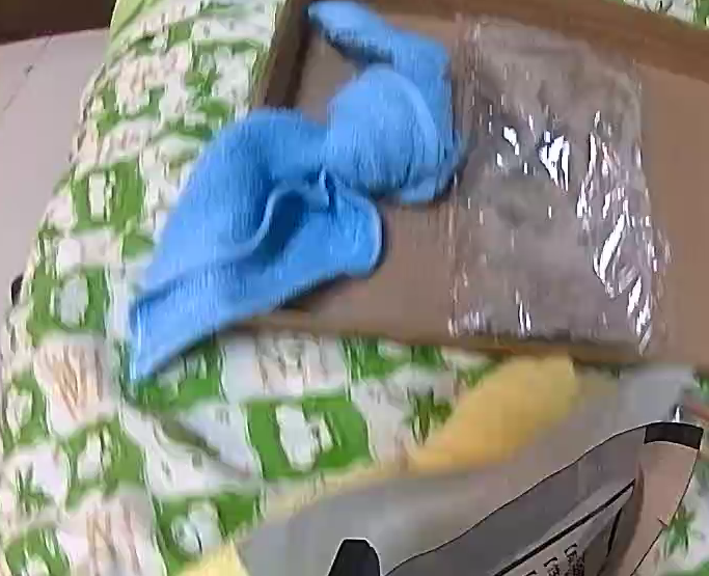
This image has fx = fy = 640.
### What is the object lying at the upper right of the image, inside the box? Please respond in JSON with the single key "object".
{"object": "clear plastic packet"}

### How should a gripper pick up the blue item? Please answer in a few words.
Pinch a raised fold and lift.

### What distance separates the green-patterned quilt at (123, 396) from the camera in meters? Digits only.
0.236

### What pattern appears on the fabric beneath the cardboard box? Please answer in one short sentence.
The fabric has a patchwork-like print of green and white blocks with small figures and palm trees.

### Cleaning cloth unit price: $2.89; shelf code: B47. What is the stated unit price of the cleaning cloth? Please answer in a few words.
$2.89 per cloth

